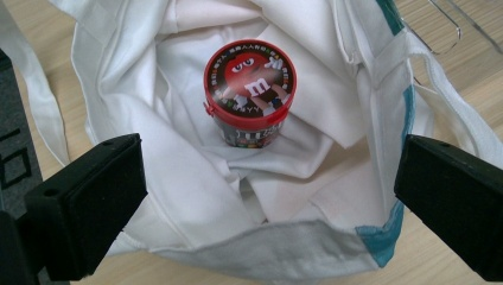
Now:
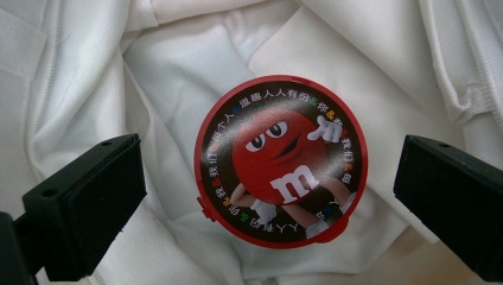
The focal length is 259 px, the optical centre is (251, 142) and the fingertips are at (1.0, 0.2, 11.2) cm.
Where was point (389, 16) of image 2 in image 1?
[317, 25]
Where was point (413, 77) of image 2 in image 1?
[333, 59]
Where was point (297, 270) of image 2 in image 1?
[262, 166]
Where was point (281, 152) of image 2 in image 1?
[250, 72]
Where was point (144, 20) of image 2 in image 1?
[170, 28]
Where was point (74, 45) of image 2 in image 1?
[129, 33]
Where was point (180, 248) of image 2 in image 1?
[189, 141]
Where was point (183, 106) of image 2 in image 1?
[189, 85]
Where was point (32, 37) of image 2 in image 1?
[110, 23]
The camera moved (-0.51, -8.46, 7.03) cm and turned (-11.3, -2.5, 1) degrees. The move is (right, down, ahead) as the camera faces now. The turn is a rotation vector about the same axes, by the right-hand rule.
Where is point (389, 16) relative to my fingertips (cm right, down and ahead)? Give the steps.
In image 1: (317, 25)
Lens distortion: small
Corrected for the turn = (317, 25) rotated by (11.3, 2.5, -1) degrees = (335, -47)
Disparity in y = -47 - 16 = -63 px
Pixels from centre = -47 - 142 = -189 px
Depth = (focal length · move down - pixels from centre · move ahead) / disparity = (259 · (-8.46) - (-189) · 7.03) / (-63) = (-2191.14 - (-1328.67)) / (-63) = -862.47 / (-63) = 13.7 cm
Right of the camera ≈ 7.4 cm
Down from the camera ≈ -6.8 cm
From the fingertips = (right, down, depth) - fingertips = (7.4, -6.8, 13.7) - (1.0, 0.2, 11.2) = (6.4, -7.0, 2.5) cm
Between the fingers? no
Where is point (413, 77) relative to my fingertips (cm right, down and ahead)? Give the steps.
In image 1: (333, 59)
Lens distortion: small
Corrected for the turn = (333, 59) rotated by (11.3, 2.5, -1) degrees = (352, -6)
Disparity in y = -6 - 77 = -83 px
Pixels from centre = -6 - 142 = -148 px
Depth = (focal length · move down - pixels from centre · move ahead) / disparity = (259 · (-8.46) - (-148) · 7.03) / (-83) = (-2191.14 - (-1040.44)) / (-83) = -1150.7 / (-83) = 13.9 cm
Right of the camera = (x - centre x) · depth / focal length = (413 - 251) · 13.9 / 259 = 8.7 cm
Down from the camera = (y - centre y) · depth / focal length = (77 - 142) · 13.9 / 259 = -3.5 cm
From the fingertips = (right, down, depth) - fingertips = (8.7, -3.5, 13.9) - (1.0, 0.2, 11.2) = (7.7, -3.7, 2.7) cm
Between the fingers? no
